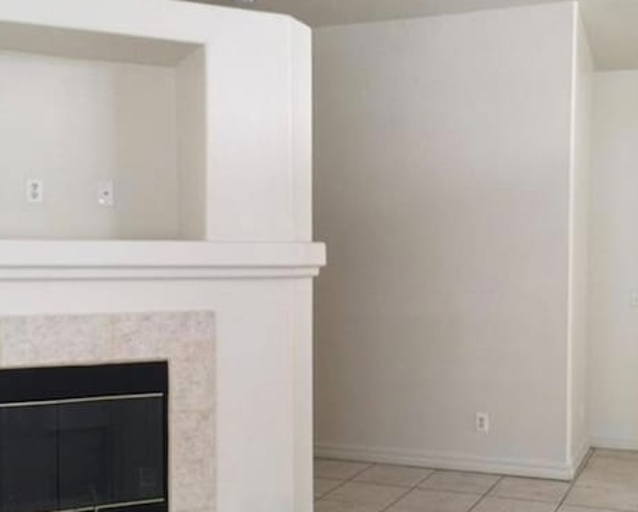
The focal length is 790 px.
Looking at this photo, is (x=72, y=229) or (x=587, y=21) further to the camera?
(x=587, y=21)

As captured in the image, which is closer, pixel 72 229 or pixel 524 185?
pixel 72 229

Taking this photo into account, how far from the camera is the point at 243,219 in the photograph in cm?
336

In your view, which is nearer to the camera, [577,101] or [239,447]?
[239,447]

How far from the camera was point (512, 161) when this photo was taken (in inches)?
184

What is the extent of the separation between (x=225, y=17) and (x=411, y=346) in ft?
7.97

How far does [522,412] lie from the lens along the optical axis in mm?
4650

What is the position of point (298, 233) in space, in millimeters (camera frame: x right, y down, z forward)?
(-87, -97, 3500)

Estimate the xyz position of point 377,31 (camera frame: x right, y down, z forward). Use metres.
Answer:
(0.37, -1.41, 5.03)

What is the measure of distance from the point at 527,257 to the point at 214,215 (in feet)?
7.00

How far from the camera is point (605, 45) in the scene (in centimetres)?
507

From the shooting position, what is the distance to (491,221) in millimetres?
4722

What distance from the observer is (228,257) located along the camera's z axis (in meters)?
3.27

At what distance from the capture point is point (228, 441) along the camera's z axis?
3331mm

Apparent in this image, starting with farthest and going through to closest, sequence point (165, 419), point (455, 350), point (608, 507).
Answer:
point (455, 350) > point (608, 507) > point (165, 419)

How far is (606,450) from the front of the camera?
541 centimetres

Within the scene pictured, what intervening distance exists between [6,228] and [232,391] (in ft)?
3.80

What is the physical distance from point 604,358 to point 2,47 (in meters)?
4.31

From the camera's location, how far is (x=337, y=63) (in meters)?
5.15

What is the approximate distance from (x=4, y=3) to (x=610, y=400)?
4534mm

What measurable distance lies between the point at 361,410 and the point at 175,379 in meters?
2.07

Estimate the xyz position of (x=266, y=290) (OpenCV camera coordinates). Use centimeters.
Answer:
(-22, 15, 339)

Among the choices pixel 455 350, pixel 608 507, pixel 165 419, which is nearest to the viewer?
pixel 165 419
